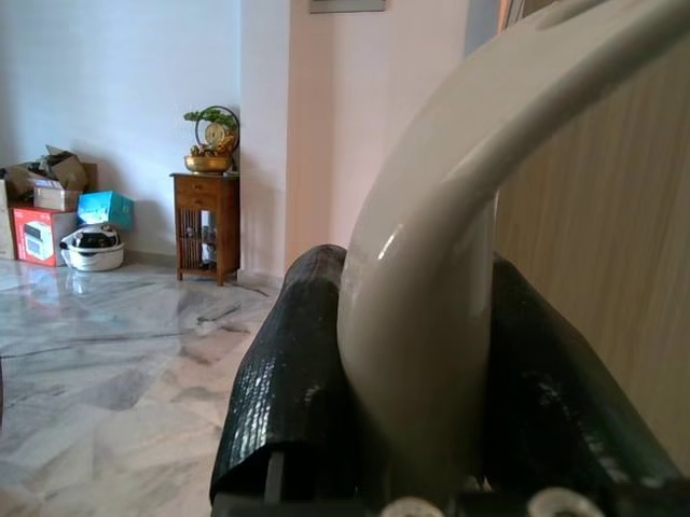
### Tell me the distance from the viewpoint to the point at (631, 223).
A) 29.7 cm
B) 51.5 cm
B)

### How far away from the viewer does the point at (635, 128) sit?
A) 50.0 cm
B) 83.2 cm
A)

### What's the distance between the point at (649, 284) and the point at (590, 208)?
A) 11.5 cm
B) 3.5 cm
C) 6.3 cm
A)

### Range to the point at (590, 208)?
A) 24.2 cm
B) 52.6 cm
B)

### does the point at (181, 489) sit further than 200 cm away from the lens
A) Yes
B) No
B)

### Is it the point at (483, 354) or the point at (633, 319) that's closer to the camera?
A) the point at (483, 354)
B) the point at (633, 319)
A)

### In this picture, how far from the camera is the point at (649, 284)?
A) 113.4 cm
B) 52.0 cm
B)

